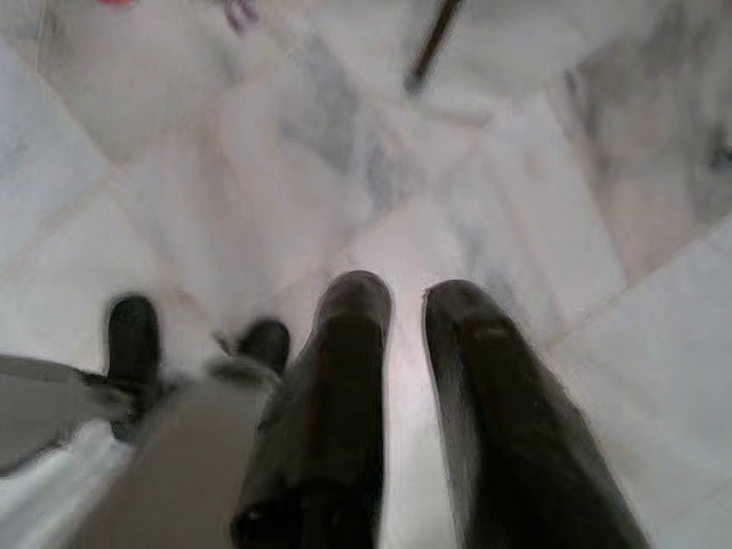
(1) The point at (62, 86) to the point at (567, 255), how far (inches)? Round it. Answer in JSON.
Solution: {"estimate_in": 29}
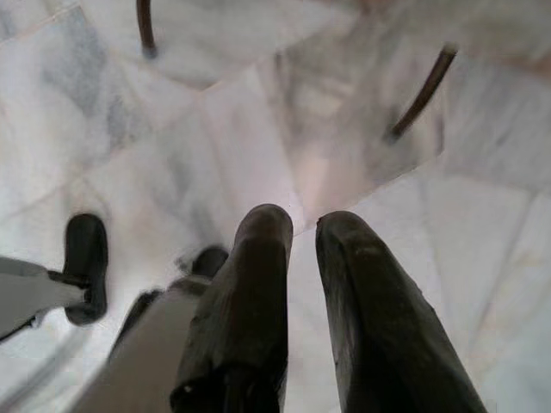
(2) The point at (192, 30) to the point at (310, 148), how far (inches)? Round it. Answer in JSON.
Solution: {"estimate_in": 12}
